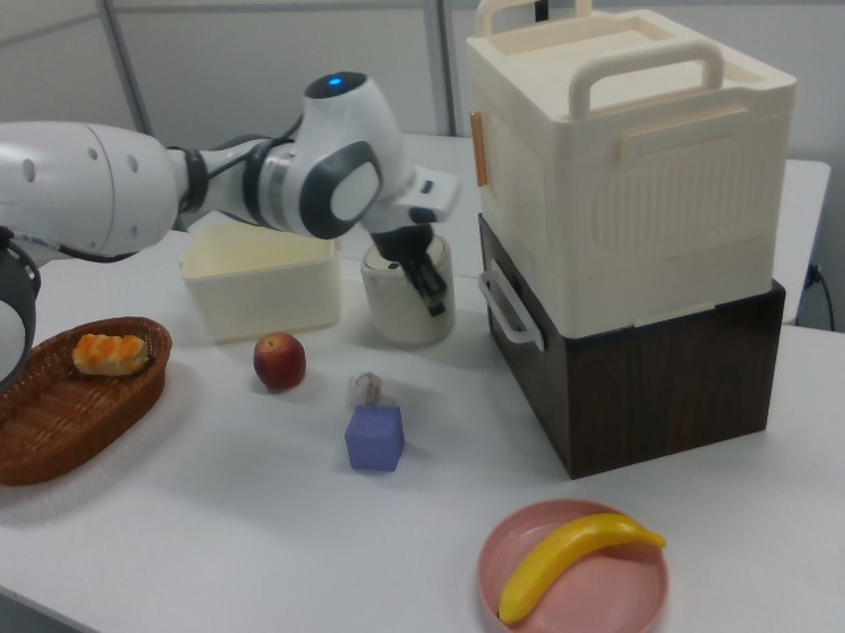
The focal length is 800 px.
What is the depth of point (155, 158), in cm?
65.0
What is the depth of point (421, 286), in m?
1.024
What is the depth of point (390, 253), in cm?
96.4
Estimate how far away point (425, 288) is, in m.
0.990
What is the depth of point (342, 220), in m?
0.824
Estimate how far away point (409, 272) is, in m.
0.999
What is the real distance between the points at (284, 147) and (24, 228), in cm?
31.9
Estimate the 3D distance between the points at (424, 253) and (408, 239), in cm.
3.3
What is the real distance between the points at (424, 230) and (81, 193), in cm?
44.1
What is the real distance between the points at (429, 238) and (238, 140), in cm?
24.9
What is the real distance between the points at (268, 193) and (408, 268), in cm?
23.3
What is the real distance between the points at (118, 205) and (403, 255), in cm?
40.3
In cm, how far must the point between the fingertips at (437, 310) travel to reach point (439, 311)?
1.9
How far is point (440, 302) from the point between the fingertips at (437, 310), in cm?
2.9
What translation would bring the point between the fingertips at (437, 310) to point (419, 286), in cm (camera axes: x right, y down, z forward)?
-2.5, -3.0, -6.0
